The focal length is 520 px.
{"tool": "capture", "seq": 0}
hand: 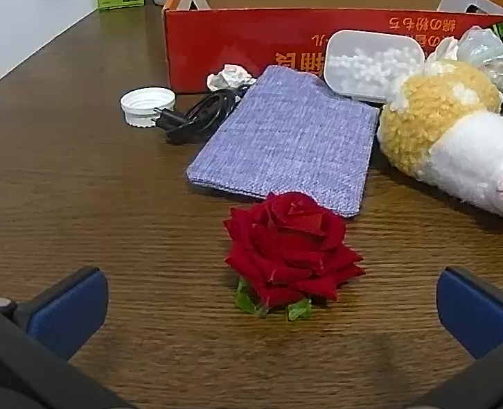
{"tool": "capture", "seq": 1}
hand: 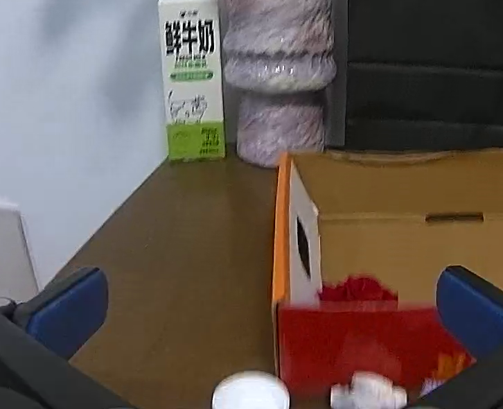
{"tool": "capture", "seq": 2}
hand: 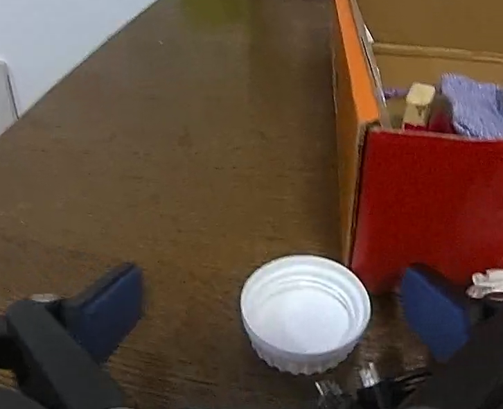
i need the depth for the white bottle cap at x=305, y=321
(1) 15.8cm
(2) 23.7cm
1
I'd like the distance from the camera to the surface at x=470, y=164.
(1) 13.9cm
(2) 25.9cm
1
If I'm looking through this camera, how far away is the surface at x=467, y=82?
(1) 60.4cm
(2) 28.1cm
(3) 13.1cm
2
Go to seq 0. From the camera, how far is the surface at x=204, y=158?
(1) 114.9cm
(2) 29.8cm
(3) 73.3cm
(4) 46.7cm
2
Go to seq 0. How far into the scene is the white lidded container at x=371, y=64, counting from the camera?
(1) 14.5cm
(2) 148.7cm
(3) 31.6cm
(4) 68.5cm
3
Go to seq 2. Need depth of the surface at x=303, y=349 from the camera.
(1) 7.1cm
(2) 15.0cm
2
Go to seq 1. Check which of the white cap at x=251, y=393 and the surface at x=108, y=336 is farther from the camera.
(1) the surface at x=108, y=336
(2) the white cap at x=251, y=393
1
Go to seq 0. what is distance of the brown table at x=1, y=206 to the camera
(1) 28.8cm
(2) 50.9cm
1
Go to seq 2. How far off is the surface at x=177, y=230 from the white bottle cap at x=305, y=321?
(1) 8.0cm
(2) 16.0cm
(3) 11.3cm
1
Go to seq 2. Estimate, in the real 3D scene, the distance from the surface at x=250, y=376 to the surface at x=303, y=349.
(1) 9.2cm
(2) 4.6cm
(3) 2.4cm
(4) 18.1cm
3
